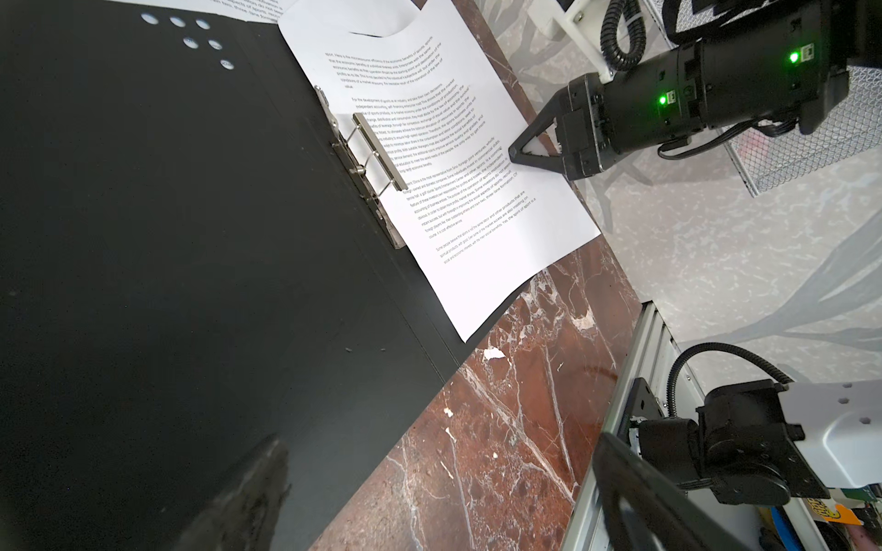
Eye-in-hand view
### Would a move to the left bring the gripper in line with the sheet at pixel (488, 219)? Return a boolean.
False

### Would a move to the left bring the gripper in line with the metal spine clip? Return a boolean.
True

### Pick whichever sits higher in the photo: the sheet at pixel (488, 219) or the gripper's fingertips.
The sheet at pixel (488, 219)

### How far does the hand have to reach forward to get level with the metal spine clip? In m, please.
0.205 m

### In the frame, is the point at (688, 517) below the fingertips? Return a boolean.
True

